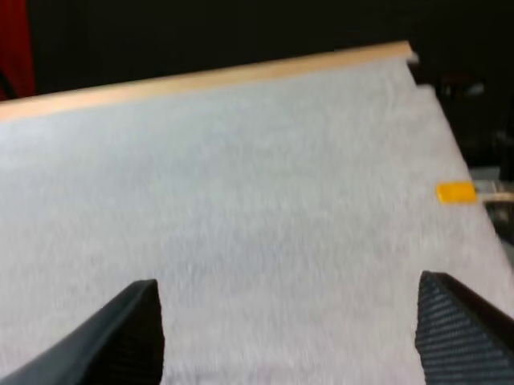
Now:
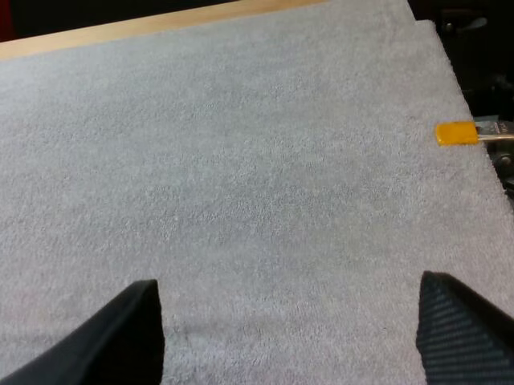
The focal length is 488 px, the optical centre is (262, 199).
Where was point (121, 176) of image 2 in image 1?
[138, 227]
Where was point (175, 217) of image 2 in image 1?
[189, 267]
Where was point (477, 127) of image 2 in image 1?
[475, 188]
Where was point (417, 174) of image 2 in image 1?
[419, 230]
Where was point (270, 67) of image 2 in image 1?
[279, 128]
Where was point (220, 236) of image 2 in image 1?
[231, 285]
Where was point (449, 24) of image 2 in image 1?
[448, 90]
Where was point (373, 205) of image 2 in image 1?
[378, 259]
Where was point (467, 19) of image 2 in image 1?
[463, 87]
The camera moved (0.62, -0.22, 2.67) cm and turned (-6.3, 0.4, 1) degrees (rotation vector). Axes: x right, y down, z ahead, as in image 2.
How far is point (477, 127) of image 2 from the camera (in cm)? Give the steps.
In image 1: (475, 188)
Lens distortion: small
Corrected for the turn = (475, 188) rotated by (6.3, -0.4, -1) degrees = (472, 130)
Parallax in x = 472 - 477 = -5 px, too small to triangulate
Depth by eye ≈ 47.4 cm
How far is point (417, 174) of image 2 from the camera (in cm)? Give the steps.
In image 1: (419, 230)
Lens distortion: small
Corrected for the turn = (419, 230) rotated by (6.3, -0.4, -1) degrees = (415, 174)
Parallax in x = 415 - 417 = -2 px, too small to triangulate
Depth by eye ≈ 44.2 cm
